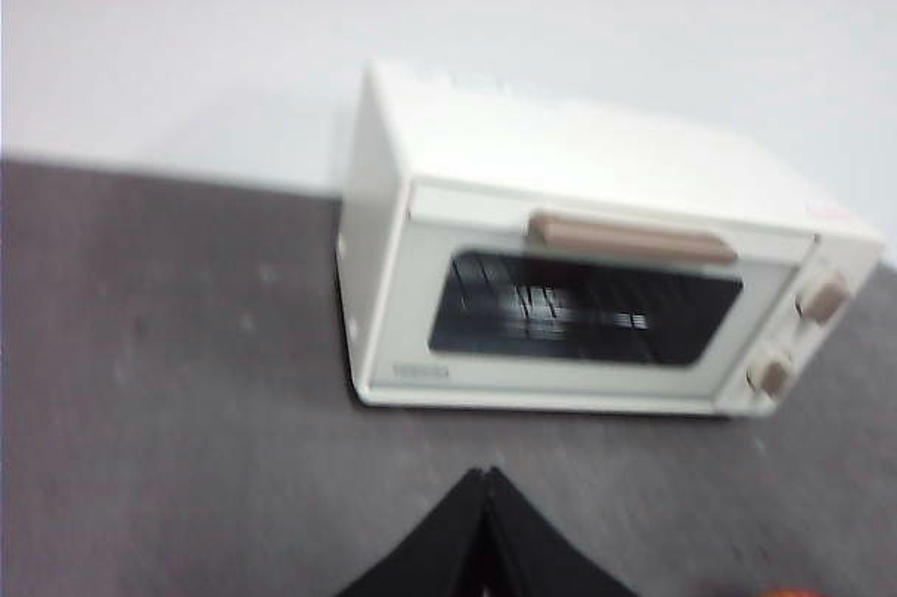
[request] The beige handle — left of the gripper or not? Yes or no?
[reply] no
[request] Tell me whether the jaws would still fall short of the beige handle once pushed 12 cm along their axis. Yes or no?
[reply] yes
